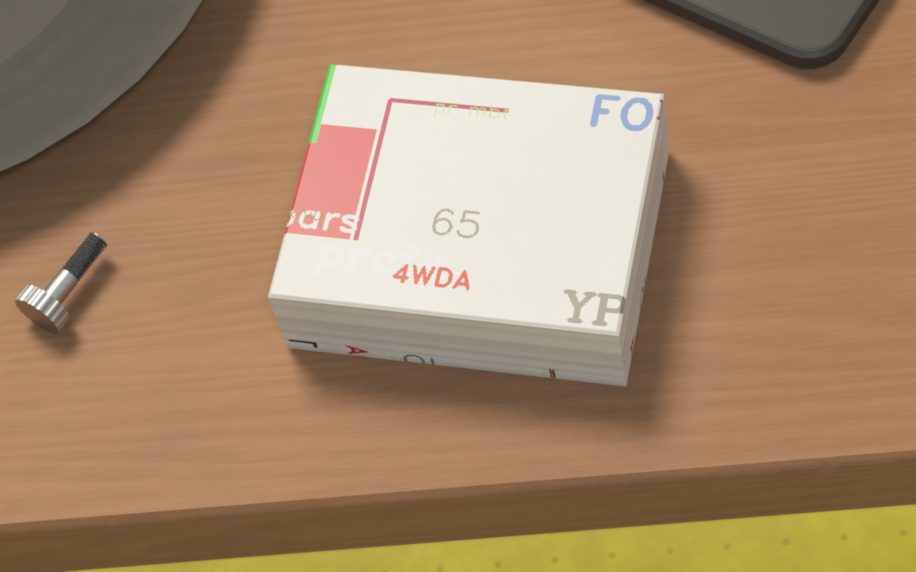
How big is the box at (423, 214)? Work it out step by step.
True size ≈ 9.3 cm
Edges: (293, 200), (653, 241)
Apparent size = √((653 − 293)² + (241 − 200)²) = 362 px
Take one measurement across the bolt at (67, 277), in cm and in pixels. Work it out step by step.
True size ≈ 2.9 cm
Edges: (32, 322), (100, 236)
Apparent size = √((100 − 32)² + (322 − 236)²) = 110 px
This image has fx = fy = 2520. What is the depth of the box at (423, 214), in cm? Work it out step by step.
Depth = focal length × true size ÷ apparent size = 2520 × 9.3 ÷ 362 = 64.7 cm
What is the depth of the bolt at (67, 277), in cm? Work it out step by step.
Depth = focal length × true size ÷ apparent size = 2520 × 2.9 ÷ 110 = 66.4 cm
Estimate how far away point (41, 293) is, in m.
0.66
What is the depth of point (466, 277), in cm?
62.9
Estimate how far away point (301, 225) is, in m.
0.64
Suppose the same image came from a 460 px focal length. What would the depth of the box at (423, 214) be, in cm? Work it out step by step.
Depth = focal length × true size ÷ apparent size = 460 × 9.3 ÷ 362 = 11.8 cm
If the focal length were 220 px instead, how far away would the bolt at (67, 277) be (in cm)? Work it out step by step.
Depth = focal length × true size ÷ apparent size = 220 × 2.9 ÷ 110 = 5.8 cm
